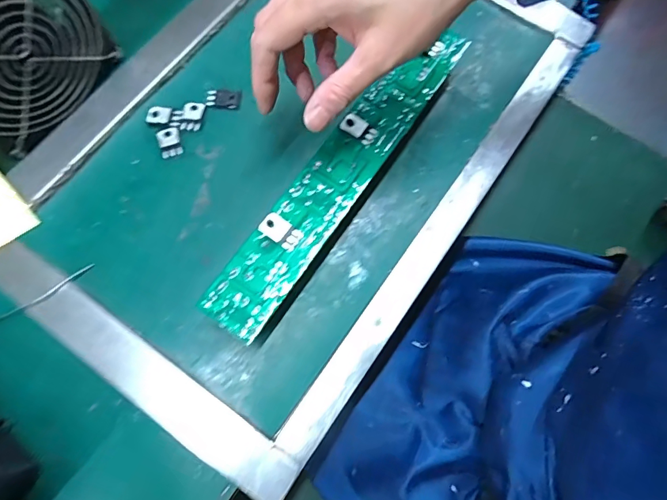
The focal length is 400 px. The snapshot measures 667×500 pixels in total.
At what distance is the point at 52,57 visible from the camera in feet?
0.906

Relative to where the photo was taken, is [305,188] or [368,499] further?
[368,499]

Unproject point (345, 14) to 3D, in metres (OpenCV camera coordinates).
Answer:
(0.006, -0.123, 0.209)

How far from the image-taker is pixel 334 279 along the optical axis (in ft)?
0.959

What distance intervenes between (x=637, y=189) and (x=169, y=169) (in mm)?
1387

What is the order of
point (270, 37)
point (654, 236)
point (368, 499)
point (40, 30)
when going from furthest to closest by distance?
1. point (654, 236)
2. point (368, 499)
3. point (40, 30)
4. point (270, 37)

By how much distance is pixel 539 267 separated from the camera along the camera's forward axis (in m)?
0.443

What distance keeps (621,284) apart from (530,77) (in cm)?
20.2

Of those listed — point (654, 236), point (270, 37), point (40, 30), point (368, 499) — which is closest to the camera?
point (270, 37)

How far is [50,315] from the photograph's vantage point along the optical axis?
0.889 ft

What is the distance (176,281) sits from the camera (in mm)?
289

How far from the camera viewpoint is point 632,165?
3.946 feet

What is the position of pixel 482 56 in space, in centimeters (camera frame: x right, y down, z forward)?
(12.8, -16.7, 34.7)

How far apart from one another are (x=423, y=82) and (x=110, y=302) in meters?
0.280

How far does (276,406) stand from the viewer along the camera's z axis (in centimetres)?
26.6

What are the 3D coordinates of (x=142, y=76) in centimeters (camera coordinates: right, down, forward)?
(-15.4, -13.9, 32.4)

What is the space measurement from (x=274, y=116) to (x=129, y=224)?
13.8 cm

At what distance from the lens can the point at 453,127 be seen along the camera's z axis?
33.0 centimetres

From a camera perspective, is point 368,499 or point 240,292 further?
point 368,499

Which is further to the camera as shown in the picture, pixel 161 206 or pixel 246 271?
pixel 161 206

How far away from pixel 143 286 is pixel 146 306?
0.050ft

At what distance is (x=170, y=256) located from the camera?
0.294 m

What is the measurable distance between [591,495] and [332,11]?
10.78 inches
